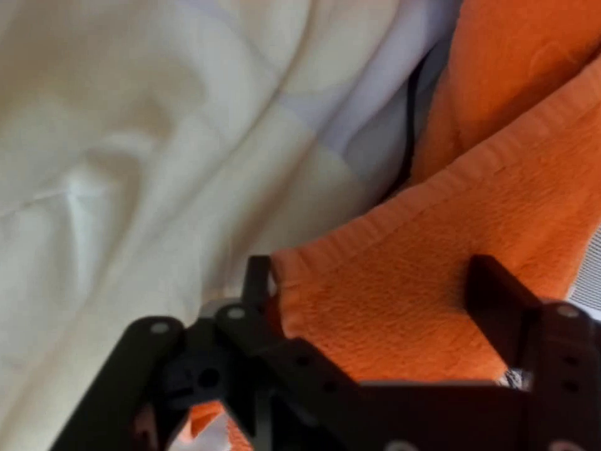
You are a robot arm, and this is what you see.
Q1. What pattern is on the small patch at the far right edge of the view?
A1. Thin, fine stripes

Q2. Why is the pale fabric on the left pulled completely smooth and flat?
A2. It isn't smooth; the pale fabric on the left has soft folds and wrinkles.

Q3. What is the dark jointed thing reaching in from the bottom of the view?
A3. A robot gripper

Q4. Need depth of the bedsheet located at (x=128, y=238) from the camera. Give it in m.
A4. Roughly 0.136m

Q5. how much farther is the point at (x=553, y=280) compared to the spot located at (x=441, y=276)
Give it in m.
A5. Roughly 0.028m

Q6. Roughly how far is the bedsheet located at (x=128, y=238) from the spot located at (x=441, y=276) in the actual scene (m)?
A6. Roughly 0.107m

